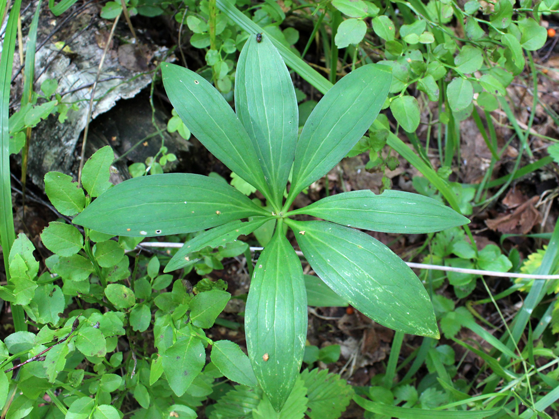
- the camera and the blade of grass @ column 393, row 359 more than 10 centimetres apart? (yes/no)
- Yes.
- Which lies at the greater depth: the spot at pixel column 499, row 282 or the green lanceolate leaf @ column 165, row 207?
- The spot at pixel column 499, row 282.
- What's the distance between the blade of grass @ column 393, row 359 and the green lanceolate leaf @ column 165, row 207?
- 21.5 centimetres.
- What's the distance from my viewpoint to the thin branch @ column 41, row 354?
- 22.2 centimetres.
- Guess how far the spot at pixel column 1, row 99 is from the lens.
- 28.5 centimetres.
